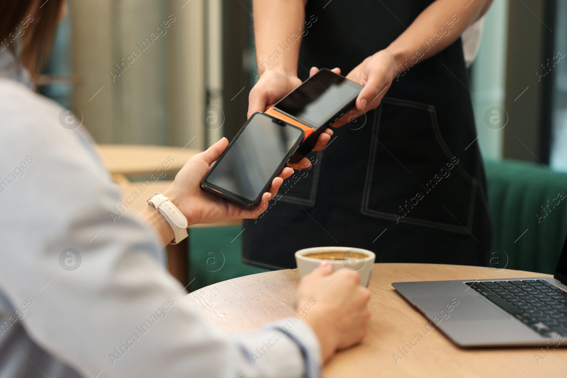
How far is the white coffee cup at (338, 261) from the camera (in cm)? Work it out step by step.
Endpoints: (294, 256), (372, 268)
Real span ≈ 11.3 cm
Span in pixels = sqrt((372 - 294)^2 + (268 - 256)^2) = 79 px
Focal length ≈ 1440 px
Distance = focal length * real span / span in pixels = 1440 * 11.3 / 79 = 206.0 cm
